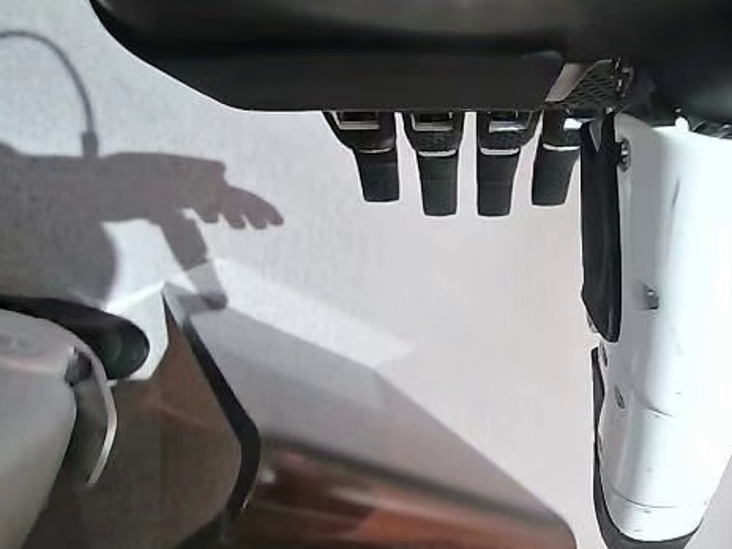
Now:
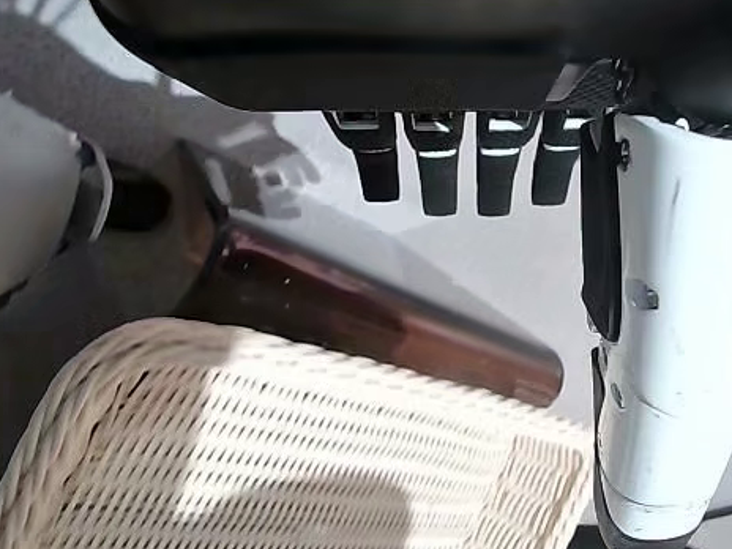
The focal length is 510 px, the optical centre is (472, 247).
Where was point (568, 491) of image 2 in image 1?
out of view
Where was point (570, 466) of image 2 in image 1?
out of view
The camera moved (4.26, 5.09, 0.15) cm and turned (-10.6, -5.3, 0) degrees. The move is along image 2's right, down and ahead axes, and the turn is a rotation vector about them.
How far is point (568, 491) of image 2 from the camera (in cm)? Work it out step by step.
In image 1: out of view, so can't triangulate
Estimated depth: about 35.9 cm
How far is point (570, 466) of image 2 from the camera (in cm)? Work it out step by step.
In image 1: out of view, so can't triangulate
Estimated depth: about 36.1 cm
